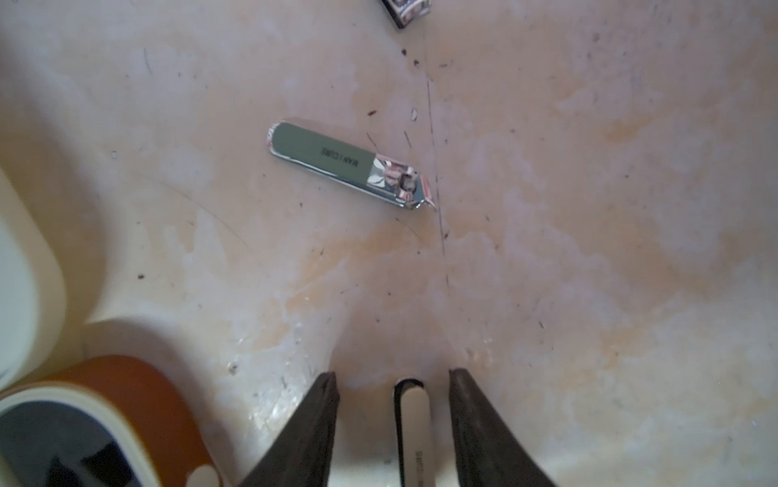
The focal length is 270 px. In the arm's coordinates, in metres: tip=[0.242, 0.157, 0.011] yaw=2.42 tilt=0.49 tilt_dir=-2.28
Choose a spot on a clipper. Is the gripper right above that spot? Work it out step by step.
Clipper: pixel (412, 421)
Spot straight below the gripper: (391, 386)
Offset right in the image ≈ 0.007 m
Offset up in the image ≈ -0.011 m
Image right, in the arm's axes = (cos(yaw), sin(yaw)) = (cos(2.42), sin(2.42)) = (-0.751, 0.661)
Image up, in the arm's axes = (-sin(yaw), cos(yaw)) = (-0.661, -0.751)
Move = offset right × image right + offset up × image up = 0.007 × (-0.751, 0.661) + (-0.011) × (-0.661, -0.751) = (0.002, 0.013) m
New position = tip + move = (0.242, 0.157) + (0.002, 0.013) = (0.244, 0.170) m
Distance to move = √(0.002² + 0.013²) = 0.013 m
Lined up (within 0.02 m)? 0.013 < 0.02, so yes
